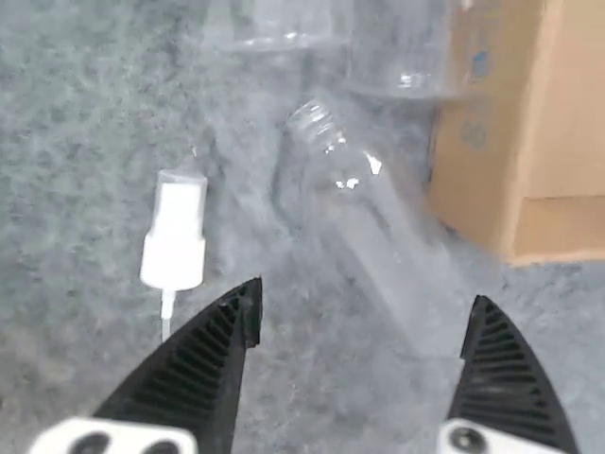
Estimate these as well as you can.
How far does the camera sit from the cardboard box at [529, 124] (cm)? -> Approximately 14.3 cm.
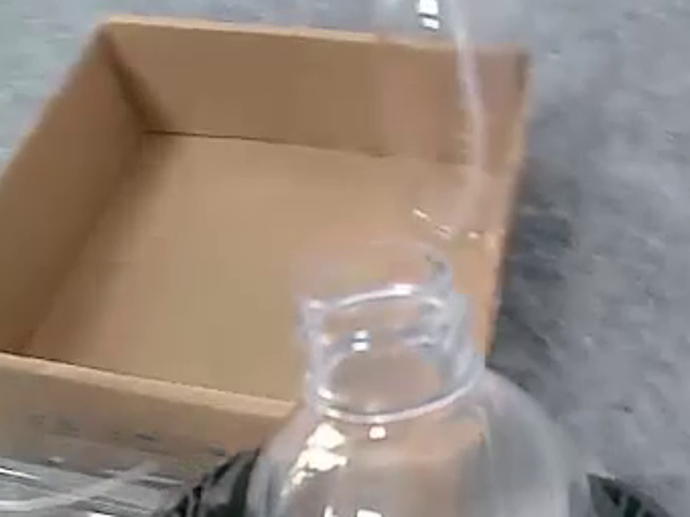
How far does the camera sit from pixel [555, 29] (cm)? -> Approximately 42.0 cm.
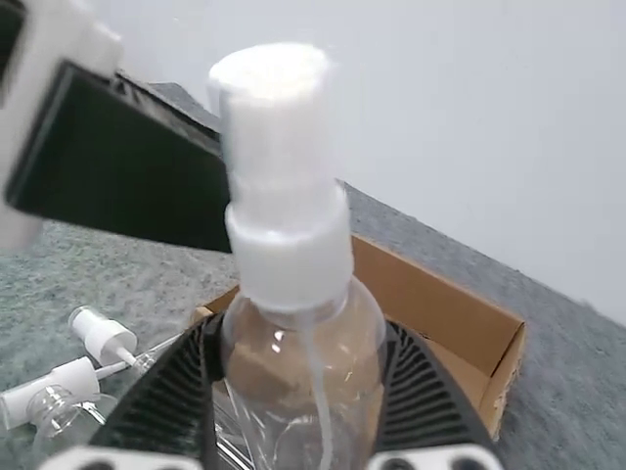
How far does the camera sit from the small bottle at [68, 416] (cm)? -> Approximately 21.8 cm.
